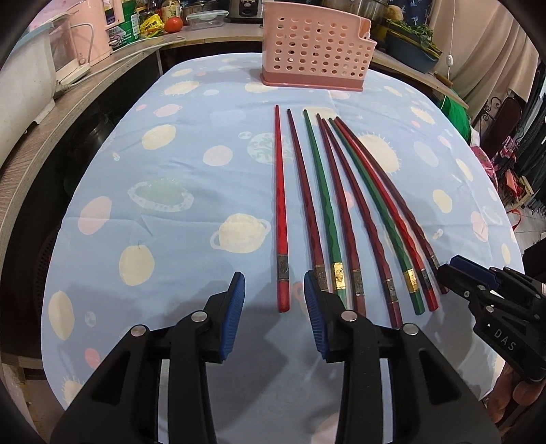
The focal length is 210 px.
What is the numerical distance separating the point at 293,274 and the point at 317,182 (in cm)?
8.7

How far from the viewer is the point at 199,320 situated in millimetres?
73

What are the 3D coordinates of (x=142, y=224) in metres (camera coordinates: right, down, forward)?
(-0.111, 0.002, 0.153)

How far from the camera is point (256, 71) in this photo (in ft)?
1.032

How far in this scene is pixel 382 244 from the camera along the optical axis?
0.158 meters

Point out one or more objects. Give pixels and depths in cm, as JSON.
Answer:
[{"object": "blue spotted tablecloth", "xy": [177, 177], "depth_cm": 17.8}, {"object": "dark red chopstick", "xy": [305, 201], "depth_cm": 17.2}, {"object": "pink perforated utensil basket", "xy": [315, 47], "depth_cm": 23.0}, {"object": "green chopstick", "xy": [322, 198], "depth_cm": 17.5}]

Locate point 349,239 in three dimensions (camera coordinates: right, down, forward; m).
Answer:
(0.059, 0.014, 0.157)

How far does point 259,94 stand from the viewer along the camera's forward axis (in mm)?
262

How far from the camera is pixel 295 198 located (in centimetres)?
17.5

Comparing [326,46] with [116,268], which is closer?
[116,268]

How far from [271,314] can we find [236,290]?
4.1 centimetres

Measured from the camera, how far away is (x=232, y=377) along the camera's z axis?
0.105m

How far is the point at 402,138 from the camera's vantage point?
0.236m

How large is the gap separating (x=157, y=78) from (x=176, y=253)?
0.593m

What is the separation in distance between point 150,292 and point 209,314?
81 mm

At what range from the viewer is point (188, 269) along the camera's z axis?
0.455 feet

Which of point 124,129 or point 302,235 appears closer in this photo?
point 302,235

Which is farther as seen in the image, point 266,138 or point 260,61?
point 260,61
